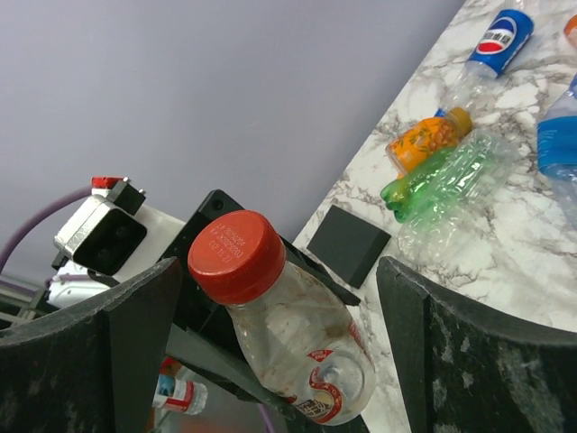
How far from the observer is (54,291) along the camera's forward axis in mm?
459

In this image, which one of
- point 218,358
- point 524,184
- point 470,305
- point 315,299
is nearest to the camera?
point 470,305

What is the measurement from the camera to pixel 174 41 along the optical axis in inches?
23.69

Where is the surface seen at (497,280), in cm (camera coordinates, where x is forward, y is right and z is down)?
(38.7, 22.8, 6.7)

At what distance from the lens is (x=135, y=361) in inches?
4.15

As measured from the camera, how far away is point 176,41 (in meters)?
0.602

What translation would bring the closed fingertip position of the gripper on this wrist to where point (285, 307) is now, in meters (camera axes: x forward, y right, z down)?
(0.009, 0.003, 0.020)

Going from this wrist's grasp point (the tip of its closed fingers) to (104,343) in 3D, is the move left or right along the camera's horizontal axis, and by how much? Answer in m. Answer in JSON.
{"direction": "left", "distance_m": 0.041}

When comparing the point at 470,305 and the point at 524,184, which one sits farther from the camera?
the point at 524,184

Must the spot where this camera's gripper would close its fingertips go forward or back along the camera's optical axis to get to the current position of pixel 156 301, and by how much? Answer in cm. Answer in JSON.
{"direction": "back", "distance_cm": 2.7}

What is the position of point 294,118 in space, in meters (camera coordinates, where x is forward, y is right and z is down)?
(0.714, 0.006, -0.203)

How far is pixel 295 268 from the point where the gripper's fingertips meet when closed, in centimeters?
2.1

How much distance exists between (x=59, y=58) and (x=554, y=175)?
0.696 m

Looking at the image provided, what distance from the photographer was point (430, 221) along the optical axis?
45.0 centimetres

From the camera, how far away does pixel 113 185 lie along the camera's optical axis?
9.44 inches

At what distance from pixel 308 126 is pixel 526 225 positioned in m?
0.455

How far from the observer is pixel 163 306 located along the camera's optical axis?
5.08 inches

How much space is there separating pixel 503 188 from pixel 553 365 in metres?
0.446

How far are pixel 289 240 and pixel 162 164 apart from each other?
324mm

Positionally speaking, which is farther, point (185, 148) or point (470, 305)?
point (185, 148)

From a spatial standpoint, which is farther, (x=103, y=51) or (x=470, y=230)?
(x=103, y=51)

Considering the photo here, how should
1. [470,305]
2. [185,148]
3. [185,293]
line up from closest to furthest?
[470,305]
[185,293]
[185,148]

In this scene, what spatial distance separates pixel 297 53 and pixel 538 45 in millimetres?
386

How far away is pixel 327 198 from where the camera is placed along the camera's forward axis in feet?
2.462

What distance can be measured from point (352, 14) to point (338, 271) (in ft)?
1.587

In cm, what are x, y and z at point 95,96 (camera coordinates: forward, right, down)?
(59.8, -33.5, -21.0)

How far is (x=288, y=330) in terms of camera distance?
163mm
